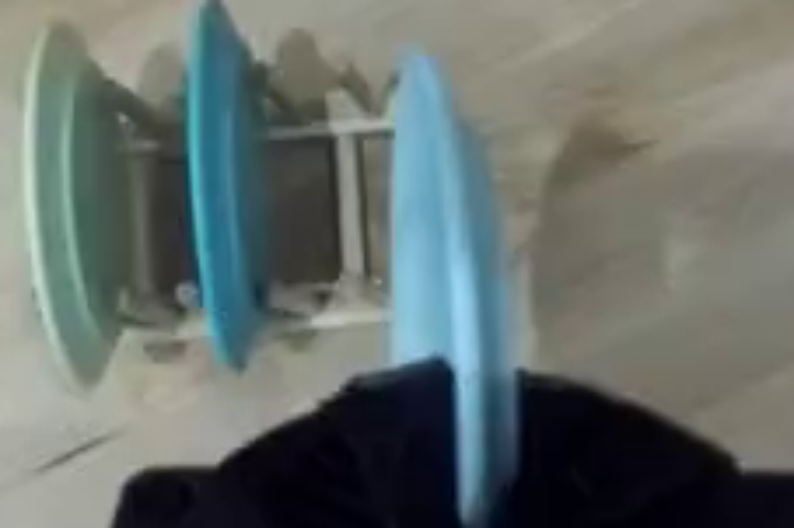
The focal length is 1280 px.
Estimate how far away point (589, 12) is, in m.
0.458
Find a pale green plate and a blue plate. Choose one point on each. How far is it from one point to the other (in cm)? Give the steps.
Pale green plate: pixel (68, 201), depth: about 35.9 cm
Blue plate: pixel (218, 183), depth: about 34.7 cm
Offset in the image plane: about 4.5 cm
Depth offset = 35.9 - 34.7 = 1.2 cm
Total distance = sqrt(offset in the image plane^2 + depth offset^2) = sqrt(4.5^2 + 1.2^2) = 4.7 cm
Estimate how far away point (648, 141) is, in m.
0.452
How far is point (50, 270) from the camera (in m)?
0.354
